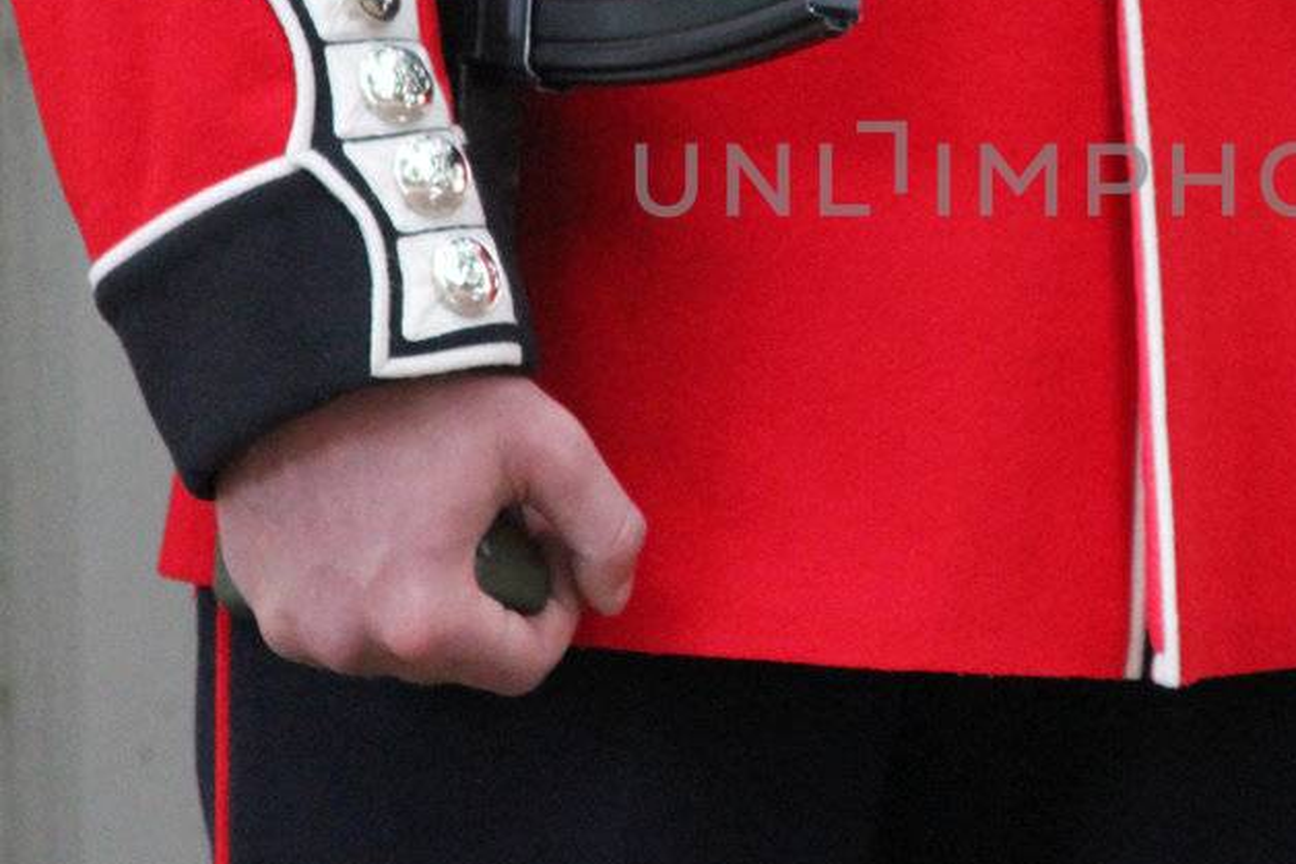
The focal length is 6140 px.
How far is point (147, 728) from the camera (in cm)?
307.3
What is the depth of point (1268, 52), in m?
2.224
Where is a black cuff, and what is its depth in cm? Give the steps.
Pixel: (275, 318)
Edges: (120, 333), (519, 300)
Apparent size = sqrt((519 - 120)**2 + (333 - 300)**2) = 400 px
Real size ~ 13.1 cm
Distance from the camera = focal length * real size / apparent size = 6140 * 13.1 / 400 = 201.1 cm
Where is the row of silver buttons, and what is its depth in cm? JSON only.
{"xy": [417, 153], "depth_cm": 203.7}
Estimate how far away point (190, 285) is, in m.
2.016
